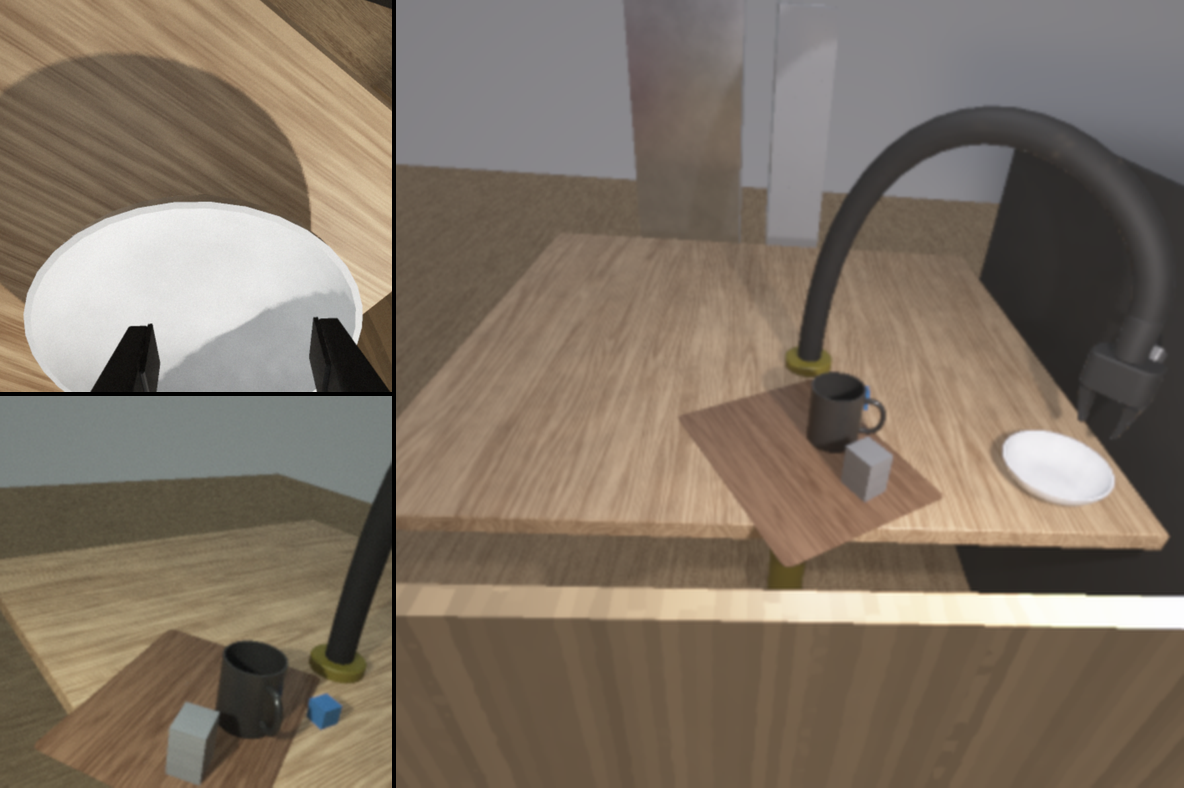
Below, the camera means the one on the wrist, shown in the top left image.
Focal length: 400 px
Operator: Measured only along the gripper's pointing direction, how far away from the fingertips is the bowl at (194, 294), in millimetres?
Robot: Close to 84mm.
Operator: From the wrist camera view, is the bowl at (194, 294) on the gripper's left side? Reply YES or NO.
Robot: YES
